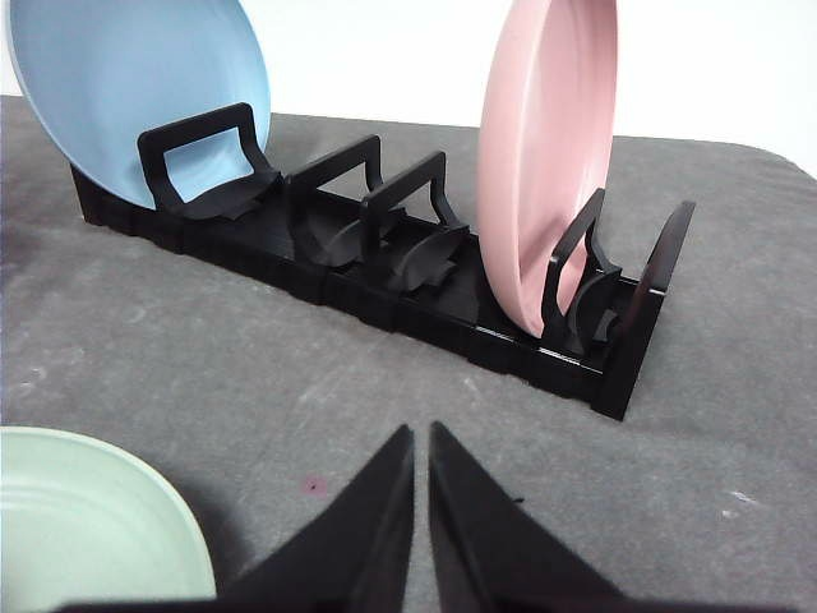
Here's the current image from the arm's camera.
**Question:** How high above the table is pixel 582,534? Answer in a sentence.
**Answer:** It's 0 mm up.

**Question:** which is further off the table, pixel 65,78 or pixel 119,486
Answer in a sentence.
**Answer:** It's pixel 65,78.

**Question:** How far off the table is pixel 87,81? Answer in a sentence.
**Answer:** It's 100 mm up.

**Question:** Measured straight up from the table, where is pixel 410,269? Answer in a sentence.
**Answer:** Its height is 25 mm.

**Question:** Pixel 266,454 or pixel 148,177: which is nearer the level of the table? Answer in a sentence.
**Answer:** Pixel 266,454 is lower.

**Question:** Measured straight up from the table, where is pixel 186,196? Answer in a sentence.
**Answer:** Its height is 25 mm.

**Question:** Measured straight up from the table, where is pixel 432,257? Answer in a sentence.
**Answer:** Its height is 21 mm.

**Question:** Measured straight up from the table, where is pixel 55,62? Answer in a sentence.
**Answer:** It's 116 mm up.

